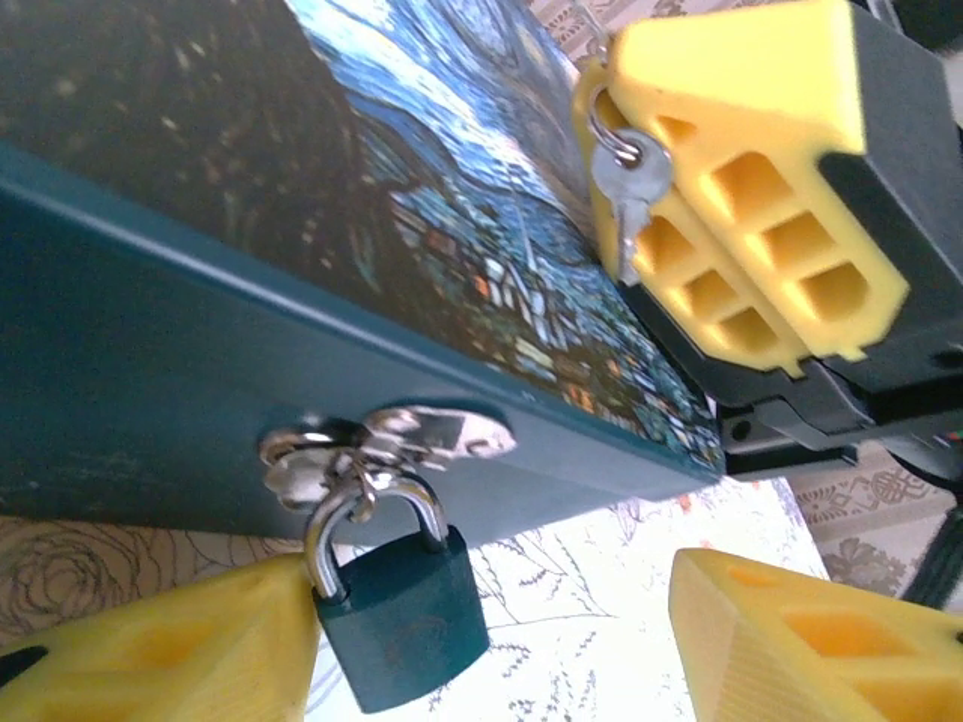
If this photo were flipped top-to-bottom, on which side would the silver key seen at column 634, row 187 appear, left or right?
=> Right
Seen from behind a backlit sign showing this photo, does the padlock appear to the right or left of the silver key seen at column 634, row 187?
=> Right
